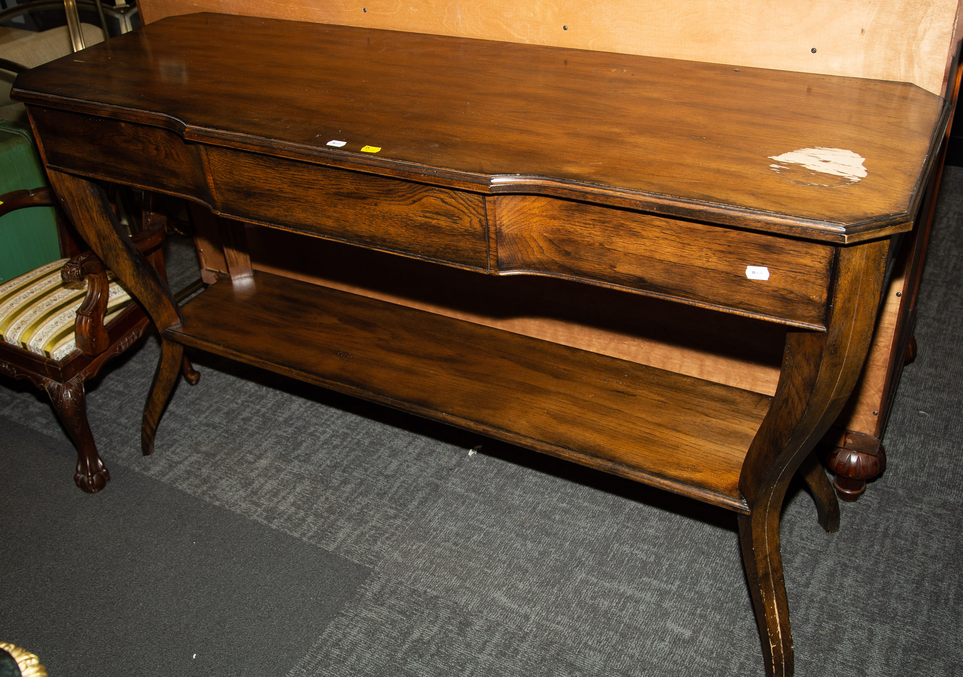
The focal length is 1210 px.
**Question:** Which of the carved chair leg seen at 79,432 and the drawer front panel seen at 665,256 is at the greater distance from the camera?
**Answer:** carved chair leg

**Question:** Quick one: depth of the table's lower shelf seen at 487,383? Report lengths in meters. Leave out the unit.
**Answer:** 2.33

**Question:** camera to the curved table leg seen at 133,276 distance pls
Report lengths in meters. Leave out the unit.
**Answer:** 2.48

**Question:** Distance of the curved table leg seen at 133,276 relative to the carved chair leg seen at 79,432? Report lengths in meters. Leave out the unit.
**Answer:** 0.36

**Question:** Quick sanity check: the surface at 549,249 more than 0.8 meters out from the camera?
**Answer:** Yes

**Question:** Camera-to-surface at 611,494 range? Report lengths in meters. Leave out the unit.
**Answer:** 2.53

